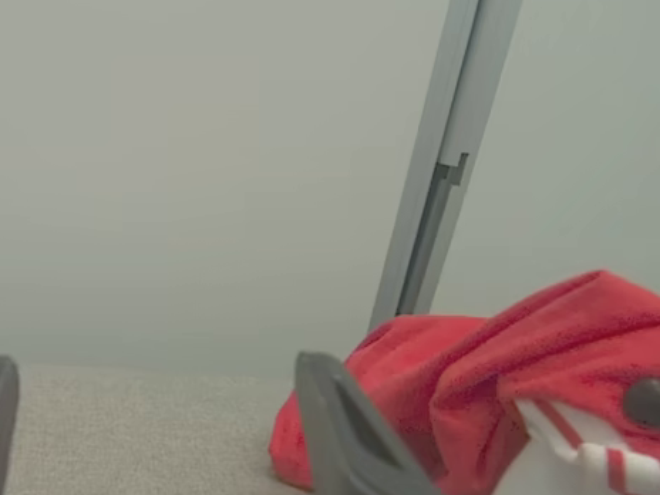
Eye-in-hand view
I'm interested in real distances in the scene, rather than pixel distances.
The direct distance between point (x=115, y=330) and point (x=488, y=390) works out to 58.2cm.
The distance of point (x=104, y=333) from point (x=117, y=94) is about 25.6cm.
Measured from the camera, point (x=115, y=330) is 73.6cm away.
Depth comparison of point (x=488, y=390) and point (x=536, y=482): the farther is point (x=488, y=390).
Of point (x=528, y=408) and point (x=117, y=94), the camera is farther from point (x=117, y=94).
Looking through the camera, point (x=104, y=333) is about 73.3cm away.
